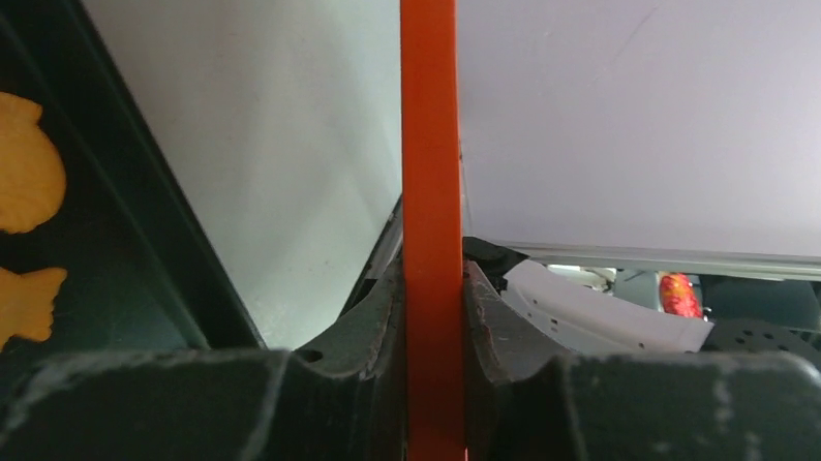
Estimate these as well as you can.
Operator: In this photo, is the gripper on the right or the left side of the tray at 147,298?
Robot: right
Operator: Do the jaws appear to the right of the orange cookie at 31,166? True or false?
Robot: true
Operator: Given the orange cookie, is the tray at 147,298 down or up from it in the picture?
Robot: down
